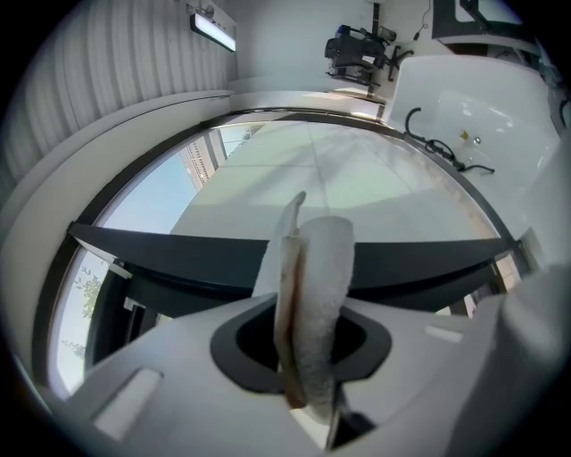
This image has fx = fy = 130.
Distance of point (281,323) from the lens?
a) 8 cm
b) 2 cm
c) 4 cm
a) 8 cm
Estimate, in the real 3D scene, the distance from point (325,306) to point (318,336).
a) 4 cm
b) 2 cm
b) 2 cm
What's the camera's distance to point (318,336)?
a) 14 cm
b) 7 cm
b) 7 cm
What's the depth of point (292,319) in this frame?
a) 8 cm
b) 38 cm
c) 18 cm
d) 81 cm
a) 8 cm
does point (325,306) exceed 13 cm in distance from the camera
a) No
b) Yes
a) No
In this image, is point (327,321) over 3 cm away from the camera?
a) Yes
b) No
a) Yes
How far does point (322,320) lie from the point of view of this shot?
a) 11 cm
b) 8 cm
b) 8 cm
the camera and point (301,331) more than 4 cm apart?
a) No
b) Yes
b) Yes
